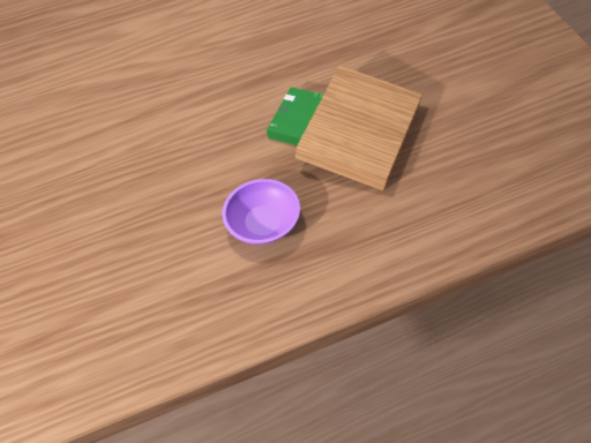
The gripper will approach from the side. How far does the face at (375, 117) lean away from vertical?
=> 81°.
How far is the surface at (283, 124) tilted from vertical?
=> 90°.
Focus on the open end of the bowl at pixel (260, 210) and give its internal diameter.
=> 7.9 cm.
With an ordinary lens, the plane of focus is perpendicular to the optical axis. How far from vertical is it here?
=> 55°.
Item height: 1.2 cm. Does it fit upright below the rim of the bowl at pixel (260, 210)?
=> Yes.
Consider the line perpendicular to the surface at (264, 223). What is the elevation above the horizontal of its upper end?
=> 90°.
